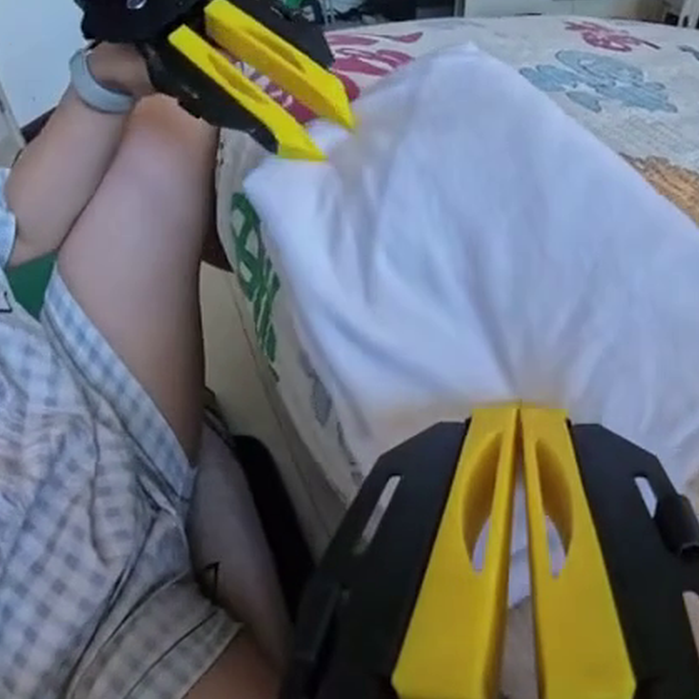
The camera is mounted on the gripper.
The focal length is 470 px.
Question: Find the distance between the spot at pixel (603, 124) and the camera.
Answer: Roughly 13.9 in from the viewpoint.

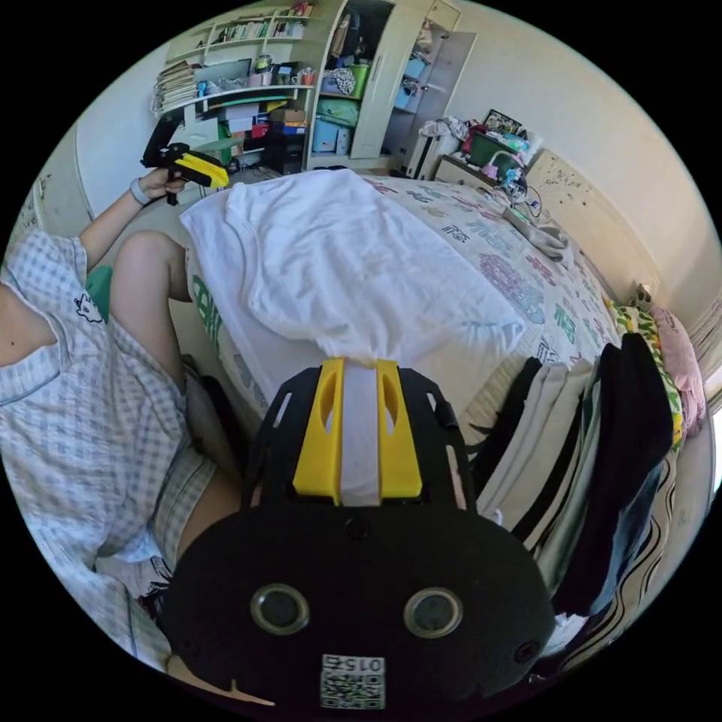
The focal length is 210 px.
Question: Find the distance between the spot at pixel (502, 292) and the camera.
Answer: Roughly 14.6 in from the viewpoint.

